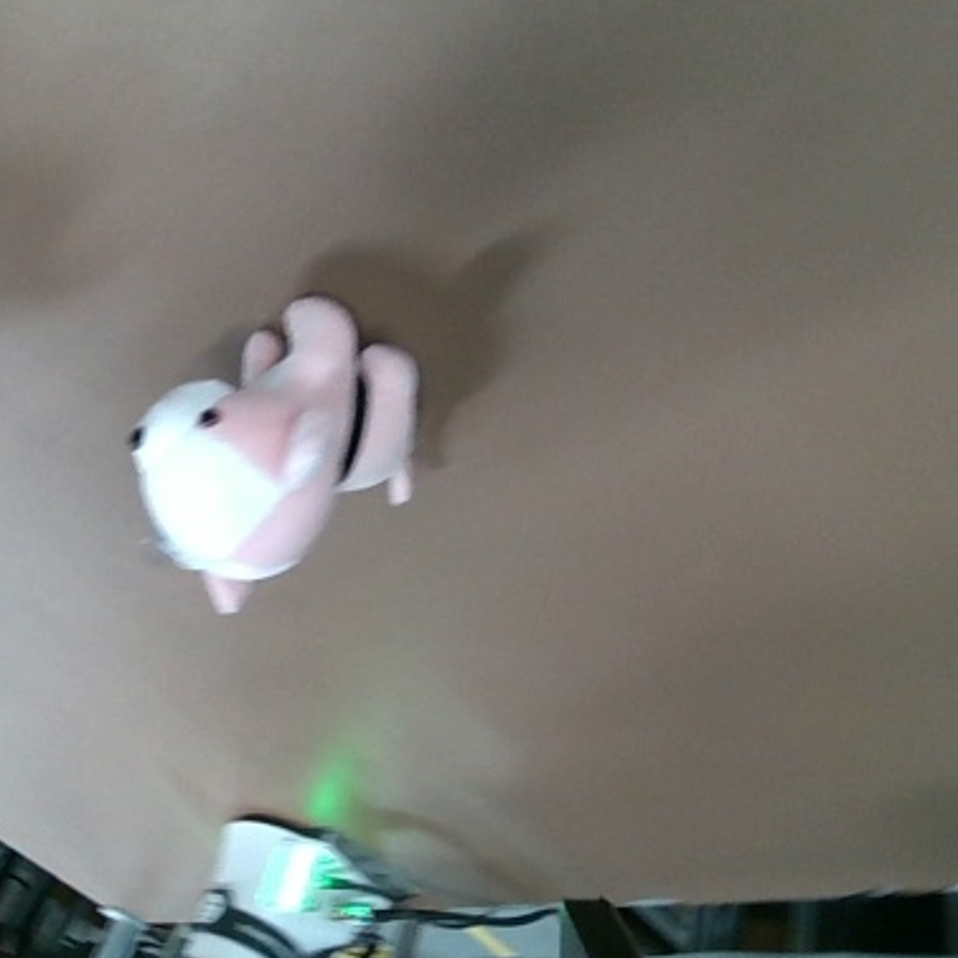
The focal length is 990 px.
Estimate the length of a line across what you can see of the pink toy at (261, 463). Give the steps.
Actual size ≈ 18.3 cm
Endpoints: (163, 535), (410, 357)
Size in the image = √((410 - 163)² + (535 - 357)²) = 304 px
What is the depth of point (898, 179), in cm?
43.2
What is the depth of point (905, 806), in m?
0.759
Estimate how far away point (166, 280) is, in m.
0.615
